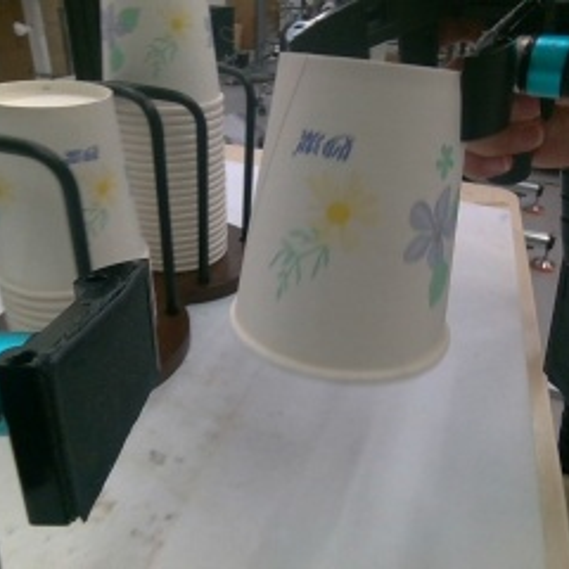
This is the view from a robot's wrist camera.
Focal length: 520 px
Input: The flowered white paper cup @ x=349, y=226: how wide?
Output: approx. 0.058m
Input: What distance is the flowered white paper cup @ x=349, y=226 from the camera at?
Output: approx. 0.132m
